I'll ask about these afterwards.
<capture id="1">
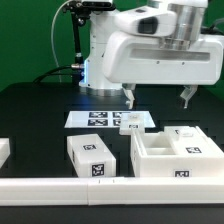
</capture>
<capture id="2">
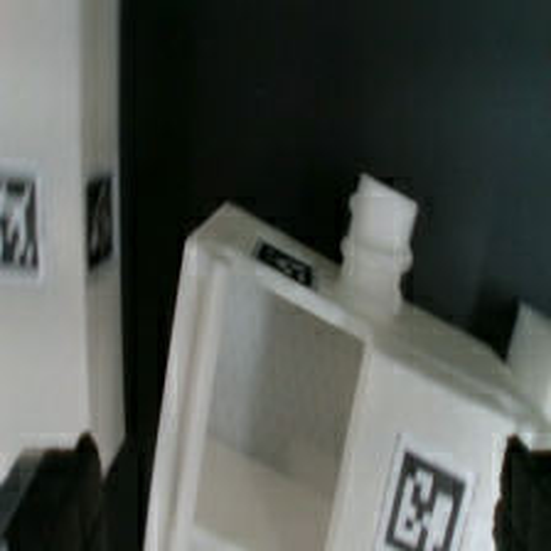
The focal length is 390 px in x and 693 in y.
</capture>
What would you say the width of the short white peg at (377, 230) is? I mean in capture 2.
22 mm
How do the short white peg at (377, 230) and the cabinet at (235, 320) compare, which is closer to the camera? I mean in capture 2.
The short white peg
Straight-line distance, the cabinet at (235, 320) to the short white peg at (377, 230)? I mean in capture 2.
75 mm
